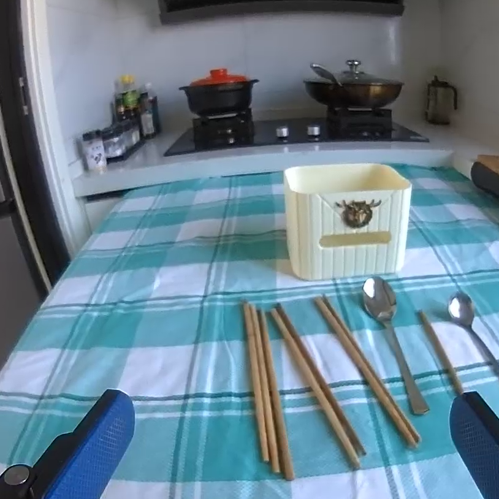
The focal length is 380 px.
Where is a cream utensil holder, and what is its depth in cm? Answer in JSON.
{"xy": [346, 213], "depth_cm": 46.5}
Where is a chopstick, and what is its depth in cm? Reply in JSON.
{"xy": [407, 430], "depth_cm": 30.2}
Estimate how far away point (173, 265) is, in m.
0.569
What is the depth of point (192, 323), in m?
0.450
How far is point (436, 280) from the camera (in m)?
0.503
